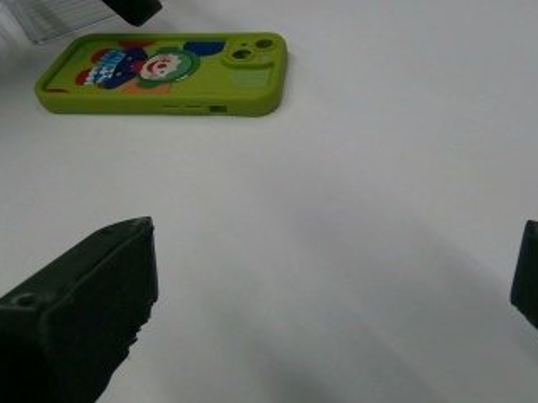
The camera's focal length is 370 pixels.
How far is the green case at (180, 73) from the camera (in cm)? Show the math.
Actual size ≈ 15.3 cm
Edges: (44, 73), (283, 73)
Size in pixels = 283 − 44 = 239 px
Depth = focal length × actual size / size in pixels = 370 × 15.3 / 239 = 23.7 cm
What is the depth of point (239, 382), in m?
0.128
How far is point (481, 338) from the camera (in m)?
0.133
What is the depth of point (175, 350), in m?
0.136
